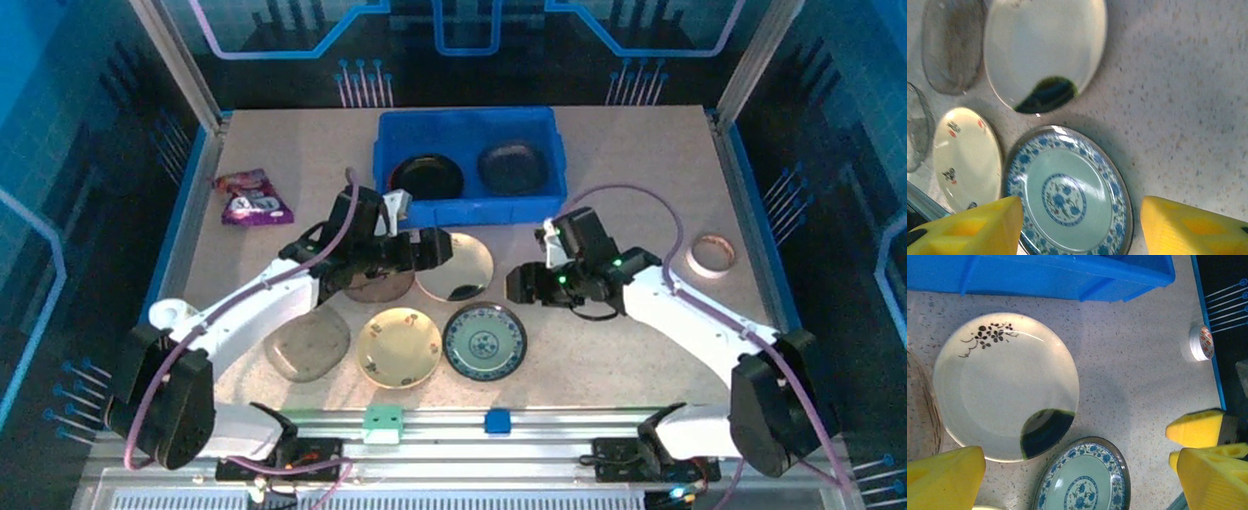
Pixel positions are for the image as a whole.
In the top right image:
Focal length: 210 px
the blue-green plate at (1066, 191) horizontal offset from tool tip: left: 1.3 centimetres
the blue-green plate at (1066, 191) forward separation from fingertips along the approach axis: 9.1 centimetres
